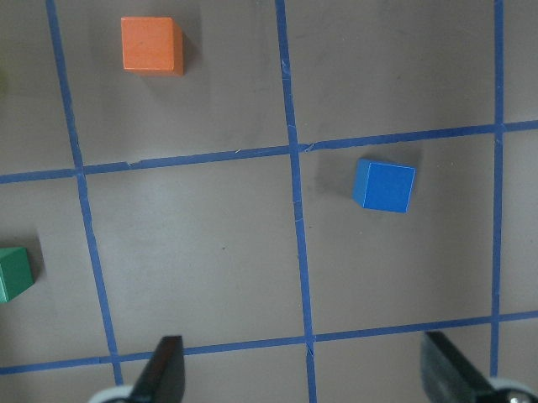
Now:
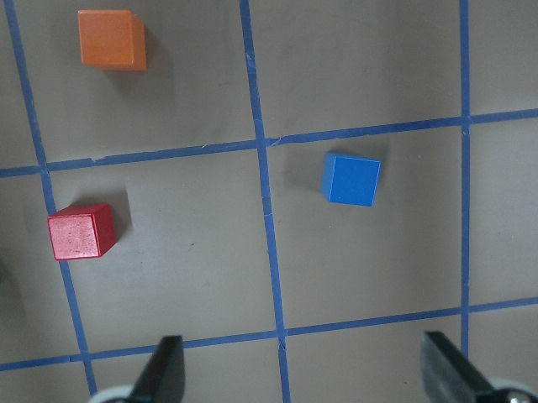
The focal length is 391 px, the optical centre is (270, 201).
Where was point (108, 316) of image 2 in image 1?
[139, 318]
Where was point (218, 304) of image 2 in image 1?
[248, 308]
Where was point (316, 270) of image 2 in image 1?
[346, 276]
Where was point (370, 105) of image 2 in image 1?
[403, 112]
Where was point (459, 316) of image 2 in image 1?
[489, 325]
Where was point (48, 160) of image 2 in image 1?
[84, 163]
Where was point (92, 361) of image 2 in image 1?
[120, 363]
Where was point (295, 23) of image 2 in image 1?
[330, 30]
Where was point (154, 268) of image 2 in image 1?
[185, 271]
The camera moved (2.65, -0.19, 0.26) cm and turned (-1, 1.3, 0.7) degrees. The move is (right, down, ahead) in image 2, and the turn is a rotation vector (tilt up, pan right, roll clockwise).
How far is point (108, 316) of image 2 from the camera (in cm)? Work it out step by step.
Match in image 1: (139, 318)
Lens distortion: small
With the camera's turn undone = (139, 318) rotated by (1, -1.3, -0.7) degrees = (131, 313)
Parallax in x = 131 - 108 = 23 px
Pixels from centre = 131 - 270 = -139 px
Depth = (focal length * move right - pixels from centre * move ahead) / parallax = (391 * 2.65 - (-139) * 0.26) / 23 = (1036.15 - (-36.14)) / 23 = 1072.29 / 23 = 46.6 cm
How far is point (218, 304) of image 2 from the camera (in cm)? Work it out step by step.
Match in image 1: (248, 308)
Lens distortion: small
With the camera's turn undone = (248, 308) rotated by (1, -1.3, -0.7) degrees = (240, 301)
Parallax in x = 240 - 218 = 22 px
Pixels from centre = 240 - 270 = -30 px
Depth = (focal length * move right - pixels from centre * move ahead) / parallax = (391 * 2.65 - (-30) * 0.26) / 22 = (1036.15 - (-7.8)) / 22 = 1043.95 / 22 = 47.5 cm
